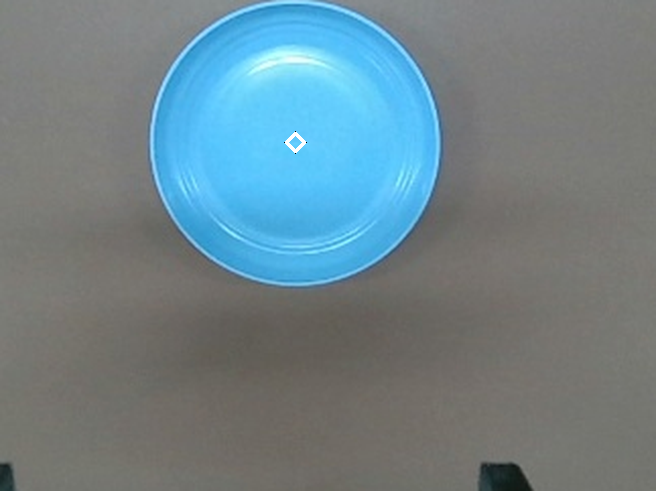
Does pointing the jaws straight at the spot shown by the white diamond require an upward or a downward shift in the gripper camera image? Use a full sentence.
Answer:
To aim directly at the spot shown by the white diamond, the end effector must shift, in its own camera frame, up.
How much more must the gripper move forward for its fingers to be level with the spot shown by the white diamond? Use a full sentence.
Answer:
The approach-axis offset between the TCP and the spot shown by the white diamond is 394 millimeters.
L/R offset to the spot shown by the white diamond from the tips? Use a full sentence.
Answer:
The left/right displacement of the spot shown by the white diamond relative to the tool tip is 7 millimeters right.
